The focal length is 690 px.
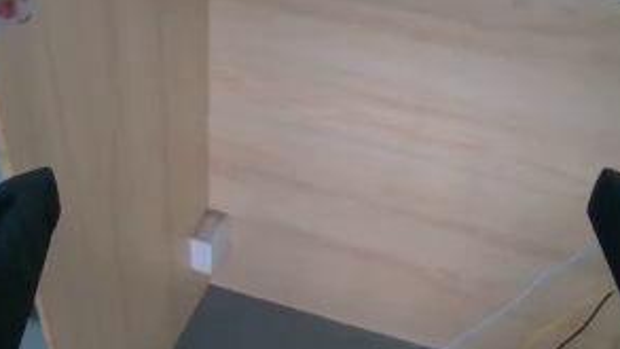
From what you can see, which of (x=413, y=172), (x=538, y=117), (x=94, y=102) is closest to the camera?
(x=94, y=102)

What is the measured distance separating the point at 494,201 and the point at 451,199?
63 millimetres

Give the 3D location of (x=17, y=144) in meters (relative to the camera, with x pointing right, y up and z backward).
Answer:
(-0.260, 0.026, -0.618)

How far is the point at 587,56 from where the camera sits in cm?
90.5

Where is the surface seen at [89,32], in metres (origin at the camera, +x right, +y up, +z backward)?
(-0.218, 0.140, -0.697)

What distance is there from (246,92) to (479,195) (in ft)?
1.265

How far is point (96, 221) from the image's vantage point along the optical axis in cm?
81.4

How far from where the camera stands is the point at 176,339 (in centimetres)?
125.3

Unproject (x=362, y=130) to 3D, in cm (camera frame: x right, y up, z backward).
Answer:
(8.0, 6.5, -105.8)

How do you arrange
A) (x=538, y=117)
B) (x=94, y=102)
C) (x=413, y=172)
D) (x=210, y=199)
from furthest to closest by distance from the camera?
(x=210, y=199) > (x=413, y=172) > (x=538, y=117) > (x=94, y=102)

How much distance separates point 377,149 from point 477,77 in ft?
0.618

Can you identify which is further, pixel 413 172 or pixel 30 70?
pixel 413 172

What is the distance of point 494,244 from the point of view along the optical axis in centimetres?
112.2

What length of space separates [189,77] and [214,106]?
0.387 ft

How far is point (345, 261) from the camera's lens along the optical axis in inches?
48.40

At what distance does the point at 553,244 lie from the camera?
1.091 m

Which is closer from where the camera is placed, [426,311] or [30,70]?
[30,70]

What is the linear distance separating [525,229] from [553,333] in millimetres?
224

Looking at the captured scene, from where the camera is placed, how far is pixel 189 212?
113.7 centimetres

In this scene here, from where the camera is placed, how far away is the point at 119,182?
2.790ft

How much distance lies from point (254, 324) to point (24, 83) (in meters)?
0.803

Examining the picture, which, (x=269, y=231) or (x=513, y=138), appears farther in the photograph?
(x=269, y=231)

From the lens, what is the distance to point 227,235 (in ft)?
4.097
